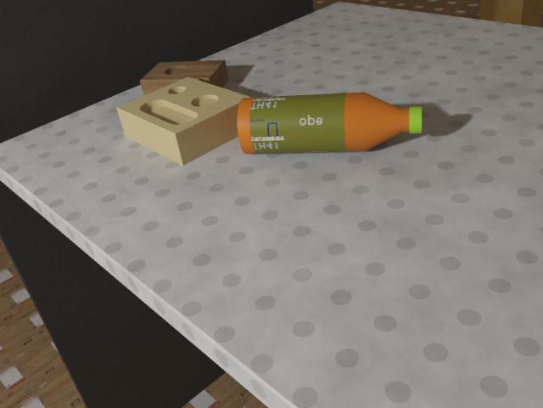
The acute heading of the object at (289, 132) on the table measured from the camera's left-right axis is 11 deg.
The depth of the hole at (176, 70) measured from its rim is 0.6 centimetres.
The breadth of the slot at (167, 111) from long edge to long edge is 3.8 centimetres.
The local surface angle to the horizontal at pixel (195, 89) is 0 deg.
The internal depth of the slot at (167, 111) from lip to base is 1.0 centimetres.
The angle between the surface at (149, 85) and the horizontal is 90 deg.
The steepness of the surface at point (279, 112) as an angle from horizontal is 39 deg.
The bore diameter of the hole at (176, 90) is 2.6 centimetres.
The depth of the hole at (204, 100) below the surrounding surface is 0.6 centimetres.
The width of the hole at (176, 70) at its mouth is 3.8 centimetres.
